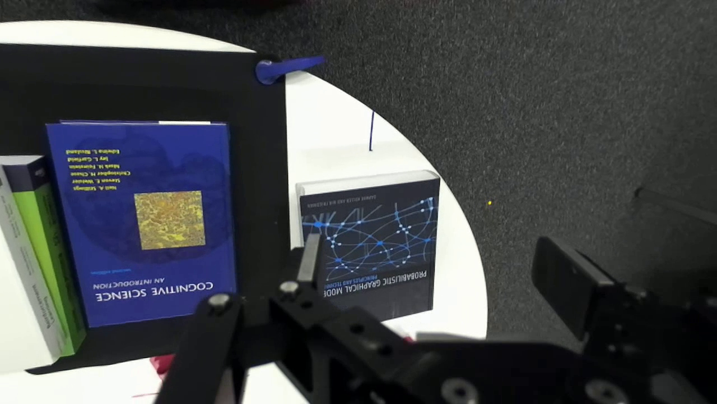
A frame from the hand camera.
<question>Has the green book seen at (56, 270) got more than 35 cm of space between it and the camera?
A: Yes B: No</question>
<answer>A</answer>
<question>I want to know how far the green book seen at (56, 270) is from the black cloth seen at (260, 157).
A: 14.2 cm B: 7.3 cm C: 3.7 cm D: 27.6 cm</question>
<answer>D</answer>
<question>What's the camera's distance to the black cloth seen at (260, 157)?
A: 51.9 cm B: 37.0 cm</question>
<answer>A</answer>
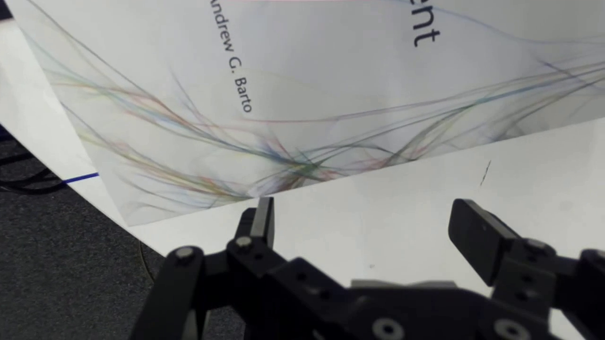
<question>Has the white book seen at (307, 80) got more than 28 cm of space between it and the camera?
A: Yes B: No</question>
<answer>B</answer>
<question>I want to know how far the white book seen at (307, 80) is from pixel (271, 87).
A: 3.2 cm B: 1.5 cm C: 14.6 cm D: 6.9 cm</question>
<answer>B</answer>
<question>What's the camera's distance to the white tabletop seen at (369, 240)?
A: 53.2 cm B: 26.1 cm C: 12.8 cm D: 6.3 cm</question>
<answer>B</answer>
